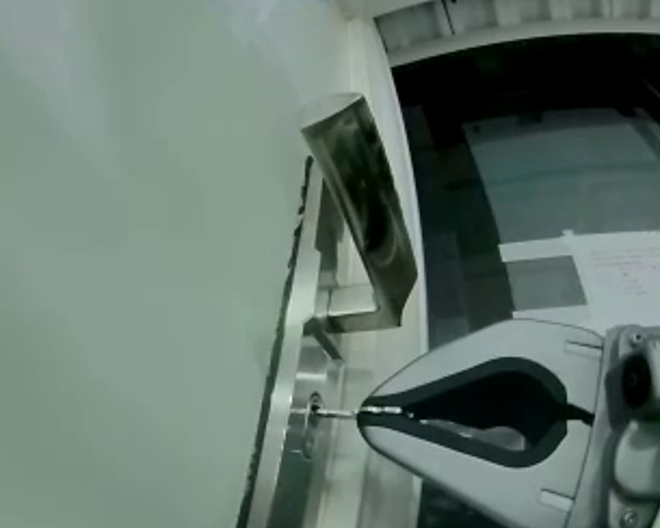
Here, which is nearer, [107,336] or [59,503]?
[59,503]

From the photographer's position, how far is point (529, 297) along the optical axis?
0.684 metres

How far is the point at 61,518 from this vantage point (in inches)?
1.87

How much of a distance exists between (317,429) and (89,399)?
0.442ft

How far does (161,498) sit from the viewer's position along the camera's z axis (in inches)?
3.15

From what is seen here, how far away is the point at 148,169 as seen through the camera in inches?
4.51

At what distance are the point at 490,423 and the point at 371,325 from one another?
0.086m

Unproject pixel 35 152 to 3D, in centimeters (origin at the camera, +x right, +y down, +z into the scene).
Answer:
(-7.9, -3.9, 7.2)

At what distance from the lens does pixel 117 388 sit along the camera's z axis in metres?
0.079

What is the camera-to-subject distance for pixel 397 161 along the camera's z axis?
1.633 feet

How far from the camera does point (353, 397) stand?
0.222 m

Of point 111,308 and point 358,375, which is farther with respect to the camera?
point 358,375

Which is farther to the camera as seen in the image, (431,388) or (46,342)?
(431,388)

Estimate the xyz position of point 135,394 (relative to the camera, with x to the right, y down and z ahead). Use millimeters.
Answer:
(-61, 39, 84)

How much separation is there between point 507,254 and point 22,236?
85.3 cm

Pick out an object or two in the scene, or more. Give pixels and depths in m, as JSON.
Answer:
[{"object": "lock plate", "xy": [295, 440], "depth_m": 0.150}, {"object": "key", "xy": [332, 407], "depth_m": 0.196}]

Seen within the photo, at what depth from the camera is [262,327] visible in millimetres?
166

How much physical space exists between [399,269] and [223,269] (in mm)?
88
